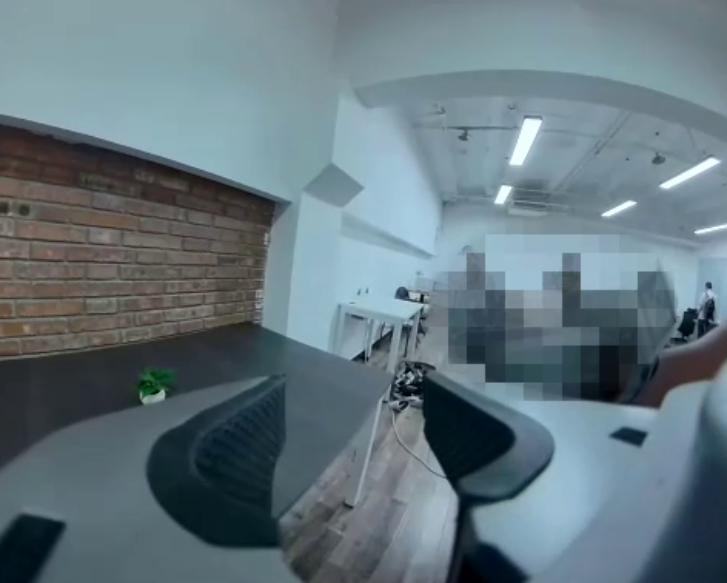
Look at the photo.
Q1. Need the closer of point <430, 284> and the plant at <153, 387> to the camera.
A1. That's the plant at <153, 387>.

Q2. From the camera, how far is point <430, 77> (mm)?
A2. I'd say 878 mm.

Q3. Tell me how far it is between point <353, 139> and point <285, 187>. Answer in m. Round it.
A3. It comes to 0.48 m.

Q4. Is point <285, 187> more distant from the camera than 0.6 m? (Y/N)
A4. Y

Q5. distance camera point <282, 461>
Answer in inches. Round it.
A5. Close to 16 in.

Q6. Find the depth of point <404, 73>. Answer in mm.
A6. Close to 903 mm.

